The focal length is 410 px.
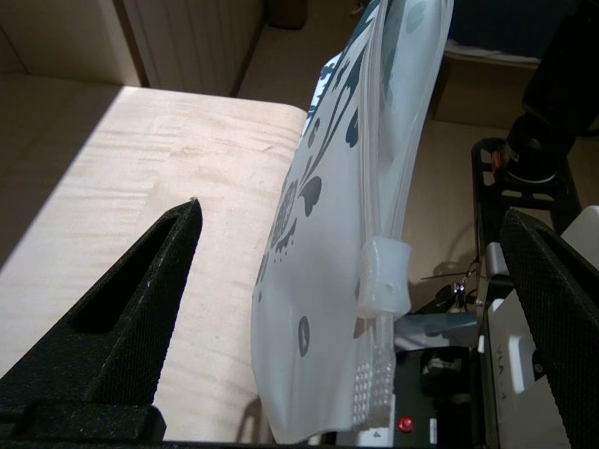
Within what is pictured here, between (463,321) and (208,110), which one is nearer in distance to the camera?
(208,110)

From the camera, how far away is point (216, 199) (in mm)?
352

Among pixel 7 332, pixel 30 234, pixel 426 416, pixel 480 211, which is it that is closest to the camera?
pixel 7 332

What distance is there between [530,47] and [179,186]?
130.3cm

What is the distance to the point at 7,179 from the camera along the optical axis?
36.1 centimetres

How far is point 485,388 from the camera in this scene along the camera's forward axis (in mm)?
478

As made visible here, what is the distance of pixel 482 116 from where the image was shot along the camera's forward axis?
1536 mm

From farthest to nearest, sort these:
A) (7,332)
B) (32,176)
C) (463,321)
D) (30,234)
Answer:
(463,321) > (32,176) > (30,234) > (7,332)

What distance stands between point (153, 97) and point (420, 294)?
0.947 m

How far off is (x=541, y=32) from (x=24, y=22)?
1318 mm

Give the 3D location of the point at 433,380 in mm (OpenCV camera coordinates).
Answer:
(266, 308, 782)

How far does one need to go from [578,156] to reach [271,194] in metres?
1.631

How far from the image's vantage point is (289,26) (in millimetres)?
1986

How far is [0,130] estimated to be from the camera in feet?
1.304

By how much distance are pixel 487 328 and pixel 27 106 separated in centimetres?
57.5

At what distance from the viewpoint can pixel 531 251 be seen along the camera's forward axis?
0.327ft

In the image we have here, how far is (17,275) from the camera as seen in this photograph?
30.6 cm

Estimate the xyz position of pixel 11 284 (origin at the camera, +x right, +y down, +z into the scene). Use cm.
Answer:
(-20.9, 4.4, 30.1)

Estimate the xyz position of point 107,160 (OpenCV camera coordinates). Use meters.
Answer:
(-0.175, -0.058, 0.377)

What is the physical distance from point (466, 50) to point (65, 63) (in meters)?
1.201

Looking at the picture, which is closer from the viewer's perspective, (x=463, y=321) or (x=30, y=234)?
(x=30, y=234)

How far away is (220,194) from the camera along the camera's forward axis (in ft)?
1.165

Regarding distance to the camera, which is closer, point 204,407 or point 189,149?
point 204,407
